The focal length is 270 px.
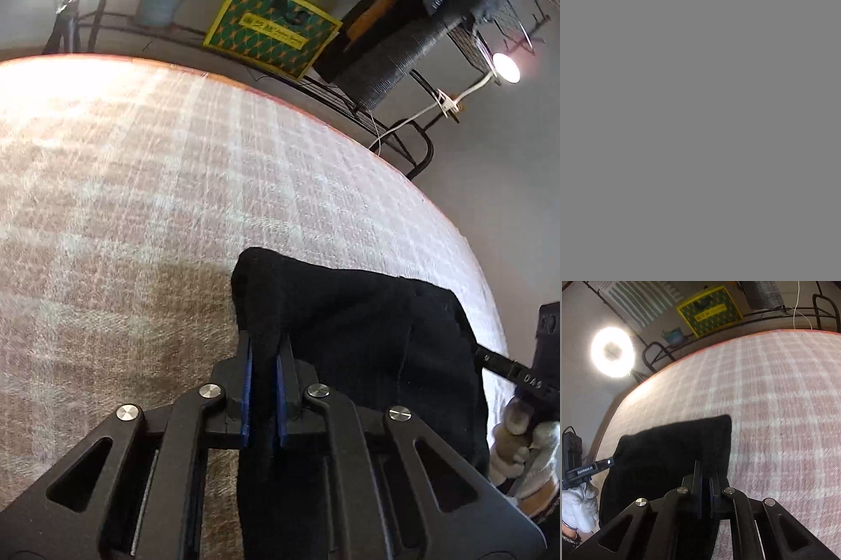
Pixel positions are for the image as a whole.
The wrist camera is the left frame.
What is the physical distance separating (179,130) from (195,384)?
8.19 inches

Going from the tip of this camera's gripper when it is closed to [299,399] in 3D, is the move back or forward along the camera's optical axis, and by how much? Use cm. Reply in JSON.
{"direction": "back", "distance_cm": 5.3}

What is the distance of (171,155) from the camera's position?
181mm

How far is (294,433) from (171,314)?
0.094 metres

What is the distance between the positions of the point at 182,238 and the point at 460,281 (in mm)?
486

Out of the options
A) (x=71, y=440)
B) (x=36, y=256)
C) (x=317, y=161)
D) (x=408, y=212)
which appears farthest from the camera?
(x=408, y=212)

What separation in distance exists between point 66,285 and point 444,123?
2.010m

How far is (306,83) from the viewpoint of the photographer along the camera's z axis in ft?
2.682

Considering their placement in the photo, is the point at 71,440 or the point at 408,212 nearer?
the point at 71,440

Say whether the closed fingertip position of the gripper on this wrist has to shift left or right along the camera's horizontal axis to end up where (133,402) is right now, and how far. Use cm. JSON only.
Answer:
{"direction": "left", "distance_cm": 5.7}

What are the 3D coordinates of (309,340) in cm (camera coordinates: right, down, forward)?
(1.7, 3.4, 14.7)

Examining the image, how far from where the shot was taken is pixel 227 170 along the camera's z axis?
20.6 centimetres

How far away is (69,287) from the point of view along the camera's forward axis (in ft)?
0.344

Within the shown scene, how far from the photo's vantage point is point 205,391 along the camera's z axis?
0.076m

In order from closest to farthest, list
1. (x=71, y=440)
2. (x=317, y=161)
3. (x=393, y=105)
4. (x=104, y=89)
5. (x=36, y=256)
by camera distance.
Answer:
(x=71, y=440)
(x=36, y=256)
(x=104, y=89)
(x=317, y=161)
(x=393, y=105)

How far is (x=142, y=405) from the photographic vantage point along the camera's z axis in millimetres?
102

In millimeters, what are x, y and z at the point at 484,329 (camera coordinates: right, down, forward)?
(428, 103, 422)

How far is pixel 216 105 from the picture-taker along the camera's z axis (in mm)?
251

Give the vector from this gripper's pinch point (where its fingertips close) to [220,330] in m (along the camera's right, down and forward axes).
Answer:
(-0.023, -0.004, 0.012)

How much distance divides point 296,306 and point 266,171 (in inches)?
5.75

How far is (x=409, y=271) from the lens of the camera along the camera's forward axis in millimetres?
297

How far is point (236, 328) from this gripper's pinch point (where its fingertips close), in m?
0.023

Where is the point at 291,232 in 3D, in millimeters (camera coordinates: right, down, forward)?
(10, -38, 210)

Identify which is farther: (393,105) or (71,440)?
(393,105)

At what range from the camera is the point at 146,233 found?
143 millimetres

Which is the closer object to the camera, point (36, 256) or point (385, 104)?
point (36, 256)

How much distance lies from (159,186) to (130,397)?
136 millimetres
